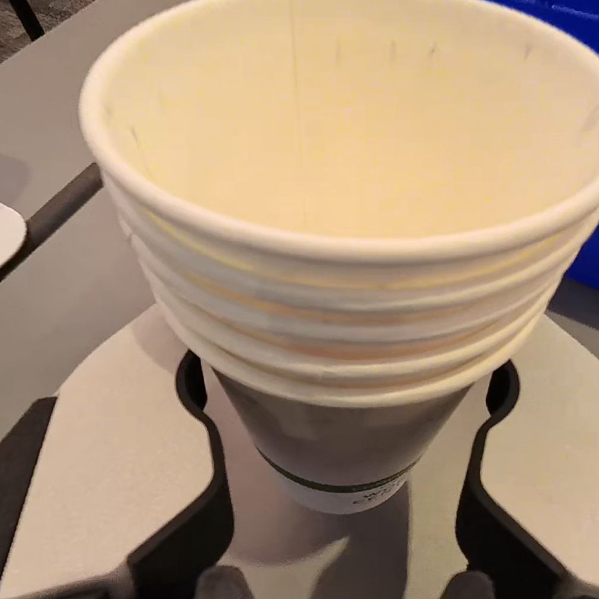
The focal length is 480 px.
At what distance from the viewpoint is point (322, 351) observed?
0.07 meters

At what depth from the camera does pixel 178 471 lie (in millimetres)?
75

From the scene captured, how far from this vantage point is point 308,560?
0.21 meters

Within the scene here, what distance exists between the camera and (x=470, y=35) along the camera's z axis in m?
0.10

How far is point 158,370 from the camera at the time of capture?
0.10 m

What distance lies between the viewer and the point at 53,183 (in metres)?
0.36

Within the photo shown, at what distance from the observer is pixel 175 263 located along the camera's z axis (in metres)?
0.07

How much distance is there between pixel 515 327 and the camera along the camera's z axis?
75 millimetres

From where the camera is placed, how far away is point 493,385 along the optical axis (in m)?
0.10
